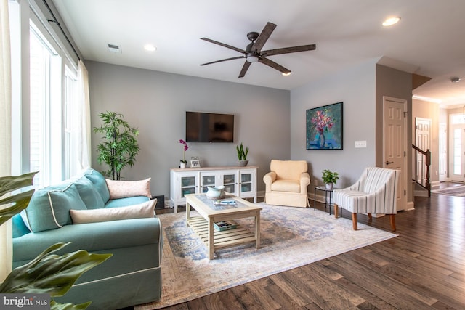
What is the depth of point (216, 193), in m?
2.85
